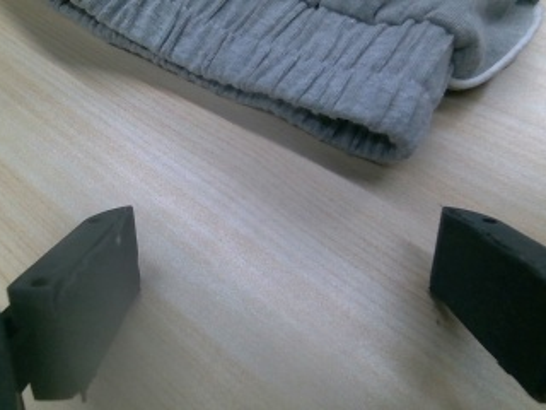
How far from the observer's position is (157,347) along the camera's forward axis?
9.2 cm

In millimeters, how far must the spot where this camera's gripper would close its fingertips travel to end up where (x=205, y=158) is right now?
33

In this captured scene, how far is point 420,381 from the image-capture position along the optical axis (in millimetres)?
92

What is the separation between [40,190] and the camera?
0.111 meters

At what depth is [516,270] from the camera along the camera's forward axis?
65mm

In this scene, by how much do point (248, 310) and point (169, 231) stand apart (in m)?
0.032

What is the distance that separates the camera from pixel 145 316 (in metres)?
0.095

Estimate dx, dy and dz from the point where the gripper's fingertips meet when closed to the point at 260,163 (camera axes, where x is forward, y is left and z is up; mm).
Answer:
(7, 7, 20)

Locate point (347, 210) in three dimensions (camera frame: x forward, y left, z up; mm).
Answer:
(113, -22, -2)

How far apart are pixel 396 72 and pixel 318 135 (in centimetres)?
3.0

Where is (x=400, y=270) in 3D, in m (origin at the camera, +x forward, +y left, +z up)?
(0.105, -0.035, -0.018)

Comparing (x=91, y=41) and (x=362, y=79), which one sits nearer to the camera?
(x=362, y=79)

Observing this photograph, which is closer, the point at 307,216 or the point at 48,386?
the point at 48,386

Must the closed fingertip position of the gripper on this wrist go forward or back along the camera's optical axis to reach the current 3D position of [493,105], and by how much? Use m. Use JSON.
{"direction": "forward", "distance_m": 0.025}

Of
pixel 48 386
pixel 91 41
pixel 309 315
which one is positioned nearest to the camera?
pixel 48 386

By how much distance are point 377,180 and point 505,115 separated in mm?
57

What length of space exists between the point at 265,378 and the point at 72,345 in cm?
4.8

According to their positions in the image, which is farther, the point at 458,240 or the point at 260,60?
the point at 260,60

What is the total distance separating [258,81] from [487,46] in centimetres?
8.5

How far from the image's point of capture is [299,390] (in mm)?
89

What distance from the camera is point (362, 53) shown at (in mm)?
115

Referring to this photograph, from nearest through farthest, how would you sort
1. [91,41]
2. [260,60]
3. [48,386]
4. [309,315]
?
[48,386], [309,315], [260,60], [91,41]

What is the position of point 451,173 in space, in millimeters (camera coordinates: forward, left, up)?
(122, -57, 10)

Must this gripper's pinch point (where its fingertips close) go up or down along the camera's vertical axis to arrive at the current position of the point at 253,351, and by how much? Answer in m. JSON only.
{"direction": "down", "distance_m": 0.030}

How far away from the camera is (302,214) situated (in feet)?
0.367

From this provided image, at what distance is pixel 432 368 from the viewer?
94 mm

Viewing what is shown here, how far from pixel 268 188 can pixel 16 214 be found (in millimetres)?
77
